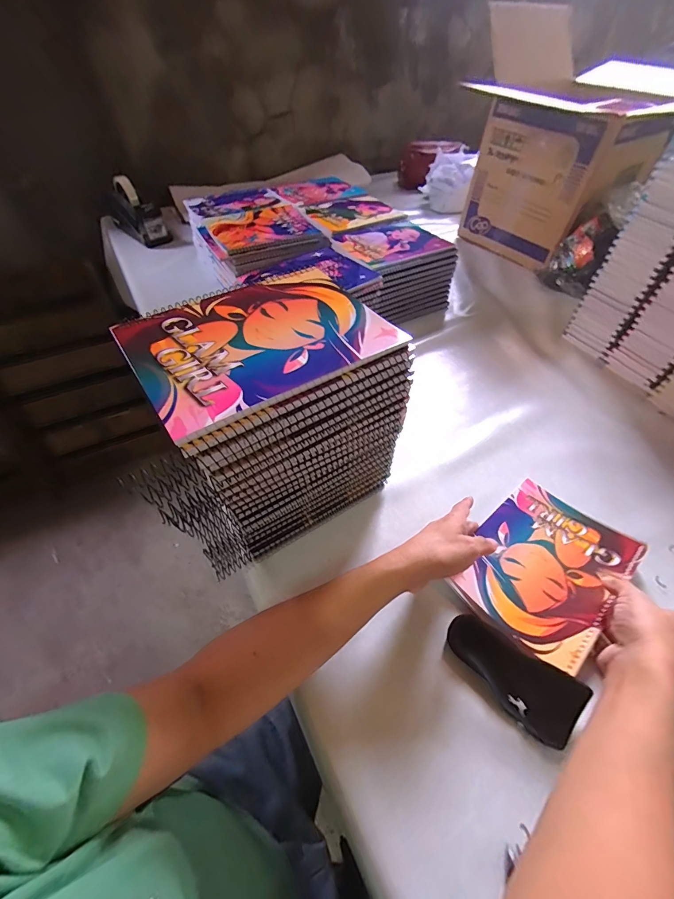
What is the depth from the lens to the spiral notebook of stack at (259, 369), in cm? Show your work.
Edge pixels: (152, 407), (372, 310)
True size parallel to the image plane: about 19.6 cm
Size in the image = sqrt((372 - 152)^2 + (407 - 310)^2) = 240 px
Focal length: about 350 px
Depth = focal length * true size / size in the image = 350 * 19.6 / 240 = 28.6 cm
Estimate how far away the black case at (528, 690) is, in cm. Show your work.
Edge pixels: (445, 640), (578, 720)
True size parallel to the image plane: about 14.5 cm
Size in the image = sqrt((578 - 445)^2 + (720 - 640)^2) = 155 px
Depth = focal length * true size / size in the image = 350 * 14.5 / 155 = 32.7 cm
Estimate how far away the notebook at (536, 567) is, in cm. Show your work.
Edge pixels: (476, 531), (610, 607)
True size parallel to the image plane: about 17.4 cm
Size in the image = sqrt((610 - 476)^2 + (607 - 531)^2) = 154 px
Depth = focal length * true size / size in the image = 350 * 17.4 / 154 = 39.5 cm
